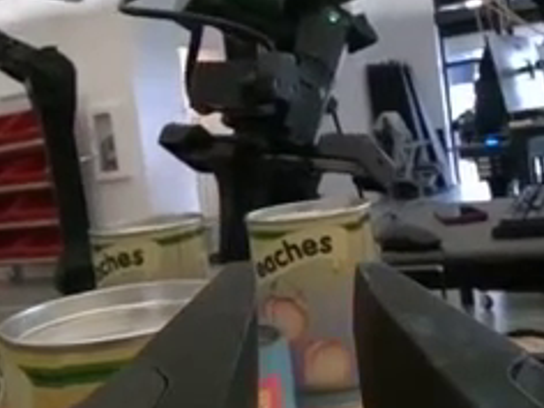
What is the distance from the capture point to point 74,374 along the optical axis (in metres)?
0.19

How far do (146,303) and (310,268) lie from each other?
153 mm

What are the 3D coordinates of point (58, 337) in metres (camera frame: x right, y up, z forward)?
(-0.058, -0.036, 0.204)

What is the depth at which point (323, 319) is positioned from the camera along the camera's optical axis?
0.37m

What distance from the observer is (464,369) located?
0.07 metres

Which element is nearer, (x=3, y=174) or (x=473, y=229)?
(x=473, y=229)

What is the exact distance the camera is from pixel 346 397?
37.9cm

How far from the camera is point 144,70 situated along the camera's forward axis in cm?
593.7

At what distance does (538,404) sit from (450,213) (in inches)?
57.51

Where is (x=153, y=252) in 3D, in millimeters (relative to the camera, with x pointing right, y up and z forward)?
(-64, -25, 401)

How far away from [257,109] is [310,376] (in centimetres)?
21.5

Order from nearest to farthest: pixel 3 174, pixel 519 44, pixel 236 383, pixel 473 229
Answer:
pixel 236 383 < pixel 473 229 < pixel 519 44 < pixel 3 174

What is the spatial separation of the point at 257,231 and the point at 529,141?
3611mm

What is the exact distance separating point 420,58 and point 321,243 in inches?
204.95

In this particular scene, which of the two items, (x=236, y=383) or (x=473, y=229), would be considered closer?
(x=236, y=383)

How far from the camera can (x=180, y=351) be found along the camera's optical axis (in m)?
0.08

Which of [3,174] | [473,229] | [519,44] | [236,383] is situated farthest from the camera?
[3,174]

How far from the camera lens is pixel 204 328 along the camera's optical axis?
8.3 centimetres

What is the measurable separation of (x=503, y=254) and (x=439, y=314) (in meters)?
1.07

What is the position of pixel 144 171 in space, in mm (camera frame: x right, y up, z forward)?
(-1056, 270, 6113)

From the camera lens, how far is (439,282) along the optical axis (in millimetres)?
1154

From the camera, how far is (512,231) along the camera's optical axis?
118.7cm
